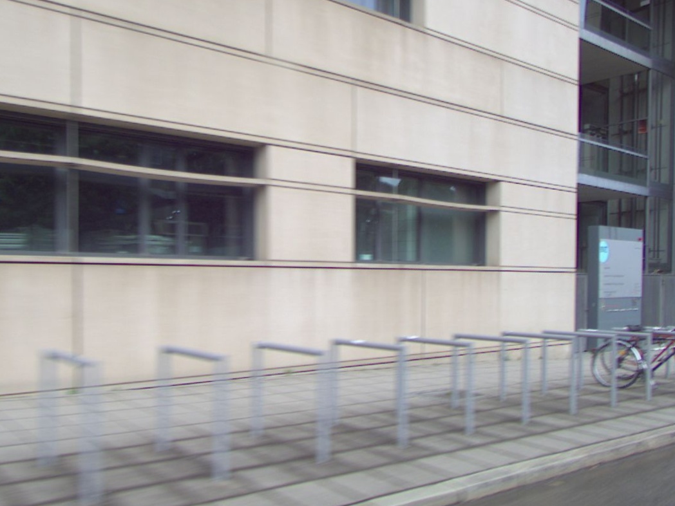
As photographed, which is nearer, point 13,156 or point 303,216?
point 13,156

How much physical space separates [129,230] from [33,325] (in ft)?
6.55

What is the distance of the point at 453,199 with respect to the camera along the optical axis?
12.7 metres

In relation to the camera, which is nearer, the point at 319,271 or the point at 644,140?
the point at 319,271

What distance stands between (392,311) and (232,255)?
10.5ft

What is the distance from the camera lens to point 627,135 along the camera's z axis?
27059 millimetres

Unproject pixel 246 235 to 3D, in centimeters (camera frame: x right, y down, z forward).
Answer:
(-146, -27, 1010)

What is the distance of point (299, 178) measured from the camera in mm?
10168

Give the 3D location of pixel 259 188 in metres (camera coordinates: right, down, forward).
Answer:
(-1.22, -0.96, 9.91)

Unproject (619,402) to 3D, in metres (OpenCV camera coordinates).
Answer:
(3.58, 1.87, 8.70)

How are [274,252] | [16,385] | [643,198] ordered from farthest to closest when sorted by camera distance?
[643,198] > [274,252] > [16,385]

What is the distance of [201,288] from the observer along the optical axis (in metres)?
8.88

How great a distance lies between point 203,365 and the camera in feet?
29.1

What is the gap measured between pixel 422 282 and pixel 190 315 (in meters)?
4.89

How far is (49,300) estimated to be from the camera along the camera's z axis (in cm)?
739

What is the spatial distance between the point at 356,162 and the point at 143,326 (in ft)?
16.7

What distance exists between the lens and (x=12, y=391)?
23.0 feet

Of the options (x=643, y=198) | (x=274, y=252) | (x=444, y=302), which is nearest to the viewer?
(x=274, y=252)

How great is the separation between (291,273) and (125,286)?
2788mm

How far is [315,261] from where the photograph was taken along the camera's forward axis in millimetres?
10339

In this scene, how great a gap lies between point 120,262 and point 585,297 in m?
12.8

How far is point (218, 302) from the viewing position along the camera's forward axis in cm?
907

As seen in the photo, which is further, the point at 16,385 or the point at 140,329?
the point at 140,329
